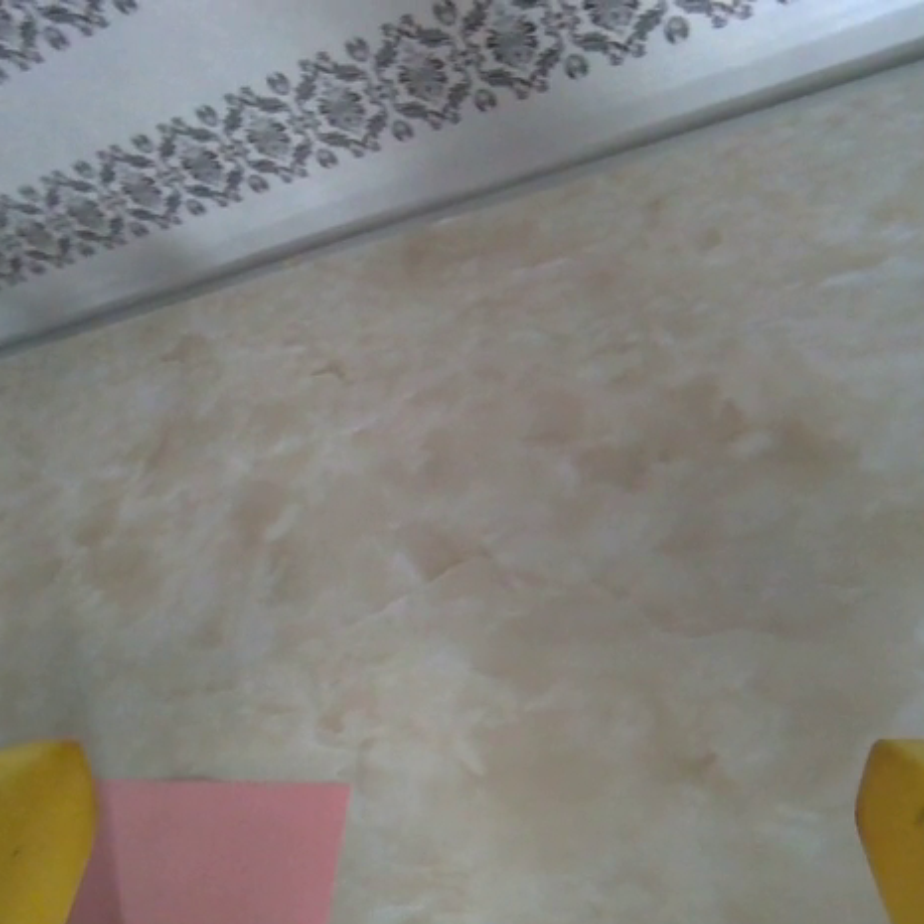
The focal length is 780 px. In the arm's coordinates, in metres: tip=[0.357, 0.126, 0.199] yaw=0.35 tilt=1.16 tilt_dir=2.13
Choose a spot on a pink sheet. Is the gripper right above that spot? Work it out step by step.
Pink sheet: at (205, 865)
Spot straight below the gripper: below the picture
Error right in the picture ≈ -0.212 m
Error up in the picture ≈ 0.046 m
Picture right, in the arm's axes = (cos(yaw), sin(yaw)) = (cos(0.35), sin(0.35)) = (0.939, 0.343)
Picture up, in the arm's axes = (-sin(yaw), cos(yaw)) = (-0.343, 0.939)
Move = error right * picture right + error up * picture up = -0.212 * (0.939, 0.343) + 0.046 * (-0.343, 0.939) = (-0.215, -0.030) m
Goal = tip + move = (0.357, 0.126) + (-0.215, -0.030) = (0.142, 0.096) m
Distance to move = sqrt((-0.215)^2 + (-0.030)^2) = 0.217 m
Lined up (within 0.02 m)? 0.217 >= 0.02, so no
